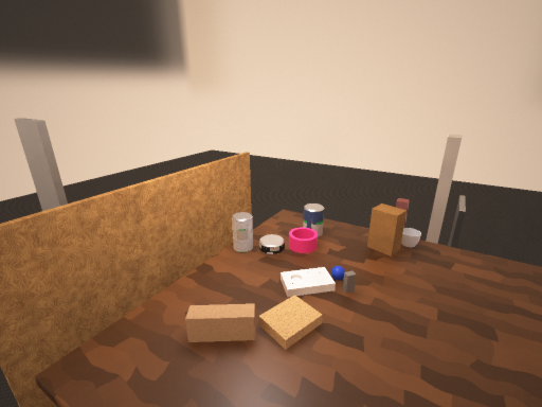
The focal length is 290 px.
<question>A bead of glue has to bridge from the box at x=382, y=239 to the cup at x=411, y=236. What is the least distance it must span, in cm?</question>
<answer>2.5 cm</answer>
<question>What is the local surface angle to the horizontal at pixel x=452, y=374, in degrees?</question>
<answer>0 deg</answer>
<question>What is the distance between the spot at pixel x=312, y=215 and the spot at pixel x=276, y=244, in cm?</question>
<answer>17.5 cm</answer>
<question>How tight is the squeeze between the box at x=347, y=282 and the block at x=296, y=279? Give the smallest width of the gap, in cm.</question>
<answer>2.2 cm</answer>
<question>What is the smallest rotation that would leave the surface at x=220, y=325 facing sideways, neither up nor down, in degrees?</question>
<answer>0 deg</answer>
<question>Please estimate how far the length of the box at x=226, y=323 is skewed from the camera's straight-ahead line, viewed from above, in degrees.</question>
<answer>88 deg</answer>
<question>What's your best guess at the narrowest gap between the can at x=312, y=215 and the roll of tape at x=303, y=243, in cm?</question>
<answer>1.7 cm</answer>
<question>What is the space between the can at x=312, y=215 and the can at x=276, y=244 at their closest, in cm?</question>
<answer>10.8 cm</answer>
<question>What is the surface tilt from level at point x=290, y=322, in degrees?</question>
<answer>0 deg</answer>
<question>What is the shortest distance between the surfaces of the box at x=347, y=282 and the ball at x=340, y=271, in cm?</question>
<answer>2.6 cm</answer>
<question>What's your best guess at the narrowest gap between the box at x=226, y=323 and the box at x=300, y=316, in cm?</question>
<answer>0.8 cm</answer>
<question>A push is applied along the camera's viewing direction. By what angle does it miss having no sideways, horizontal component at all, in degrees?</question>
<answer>69 deg</answer>
